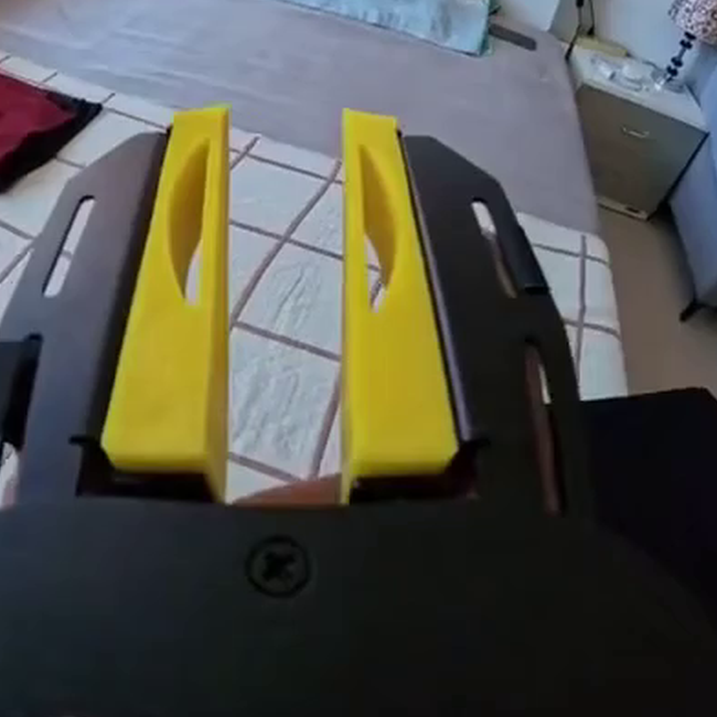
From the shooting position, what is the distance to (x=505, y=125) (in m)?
1.108

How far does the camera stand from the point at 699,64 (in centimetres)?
154.0

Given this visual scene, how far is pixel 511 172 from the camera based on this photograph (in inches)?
39.39

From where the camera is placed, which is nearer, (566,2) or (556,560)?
(556,560)

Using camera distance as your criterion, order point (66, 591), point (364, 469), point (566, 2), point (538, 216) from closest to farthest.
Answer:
point (66, 591) < point (364, 469) < point (538, 216) < point (566, 2)

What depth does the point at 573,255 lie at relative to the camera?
0.893 m

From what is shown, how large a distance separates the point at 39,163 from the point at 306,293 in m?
0.507

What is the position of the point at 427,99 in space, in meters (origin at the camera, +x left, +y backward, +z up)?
(-0.177, -1.101, 0.593)

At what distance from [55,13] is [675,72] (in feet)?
7.124

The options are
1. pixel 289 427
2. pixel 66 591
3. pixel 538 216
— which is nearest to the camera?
pixel 66 591

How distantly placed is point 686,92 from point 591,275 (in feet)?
4.667

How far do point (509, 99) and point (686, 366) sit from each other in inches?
40.69

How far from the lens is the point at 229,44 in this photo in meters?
1.066

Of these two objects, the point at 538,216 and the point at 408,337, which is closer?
the point at 408,337

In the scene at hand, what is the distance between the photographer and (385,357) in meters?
0.076

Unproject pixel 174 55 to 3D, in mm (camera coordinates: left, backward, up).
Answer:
(426, -990, 682)

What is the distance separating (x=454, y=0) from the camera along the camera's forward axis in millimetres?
1290

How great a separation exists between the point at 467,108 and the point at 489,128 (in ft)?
0.275

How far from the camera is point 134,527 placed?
54mm

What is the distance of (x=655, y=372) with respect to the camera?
1493 millimetres

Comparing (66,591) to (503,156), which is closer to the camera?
(66,591)

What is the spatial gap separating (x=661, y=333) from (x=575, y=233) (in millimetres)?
890

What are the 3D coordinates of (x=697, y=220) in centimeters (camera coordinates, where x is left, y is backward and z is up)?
(-120.9, -158.0, 39.1)
